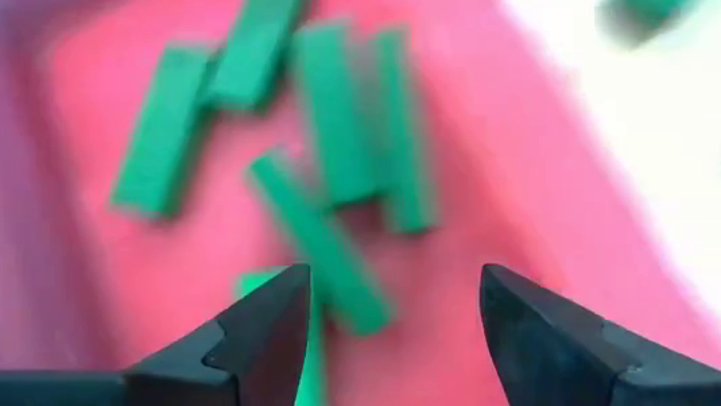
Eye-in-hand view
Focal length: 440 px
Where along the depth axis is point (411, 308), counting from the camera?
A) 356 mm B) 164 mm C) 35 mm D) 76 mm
B

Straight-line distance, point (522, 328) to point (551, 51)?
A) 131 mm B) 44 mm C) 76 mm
A

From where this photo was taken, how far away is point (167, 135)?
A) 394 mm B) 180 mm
B

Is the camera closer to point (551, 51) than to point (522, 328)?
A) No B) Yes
A

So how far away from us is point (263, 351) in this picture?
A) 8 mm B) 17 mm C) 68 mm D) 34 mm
C

